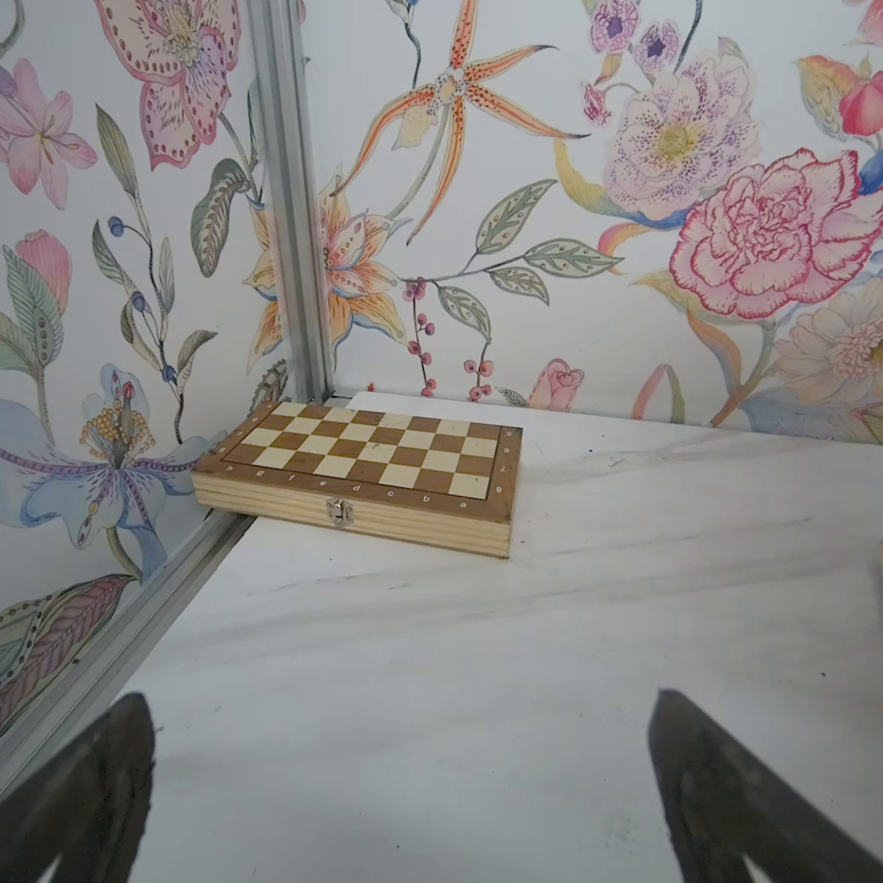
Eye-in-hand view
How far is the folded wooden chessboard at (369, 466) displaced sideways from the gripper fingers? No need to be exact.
Just about 0.03 metres left.
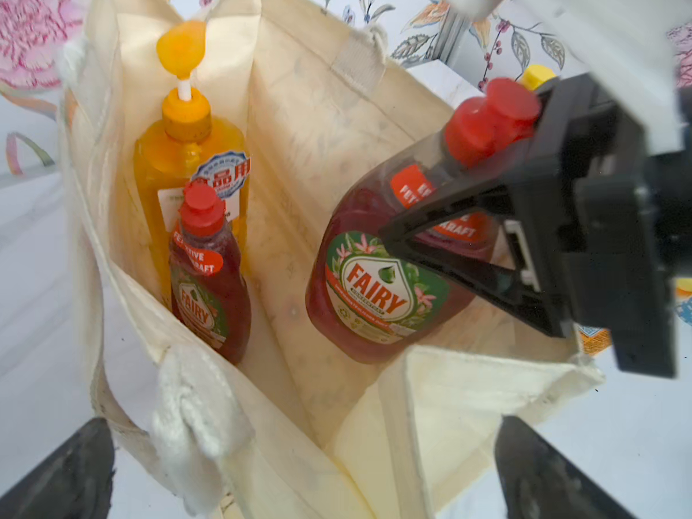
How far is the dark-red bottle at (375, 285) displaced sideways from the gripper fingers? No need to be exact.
Just about 0.04 metres right.
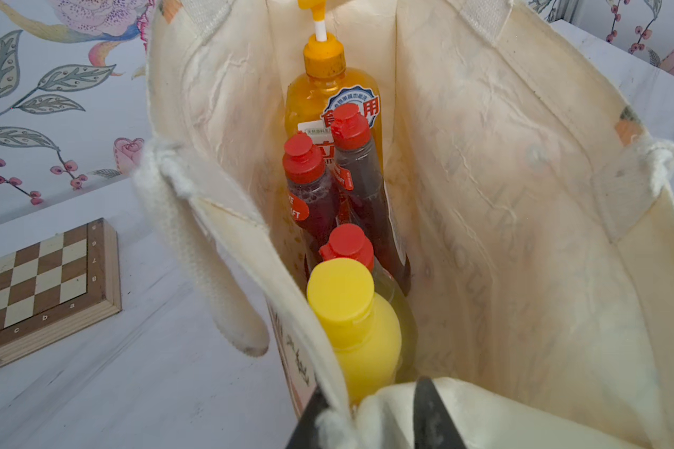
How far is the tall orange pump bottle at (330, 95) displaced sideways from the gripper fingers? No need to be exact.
Just about 0.04 metres left.
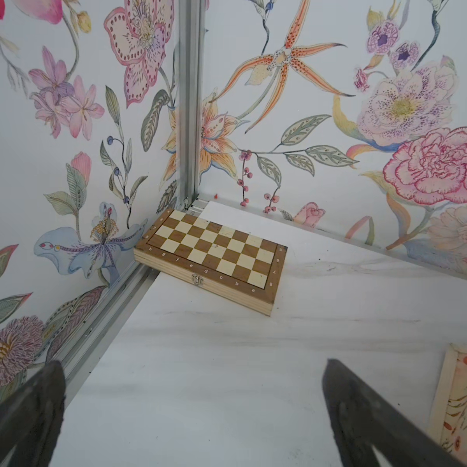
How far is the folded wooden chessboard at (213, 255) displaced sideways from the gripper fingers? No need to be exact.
Just about 0.03 metres right.
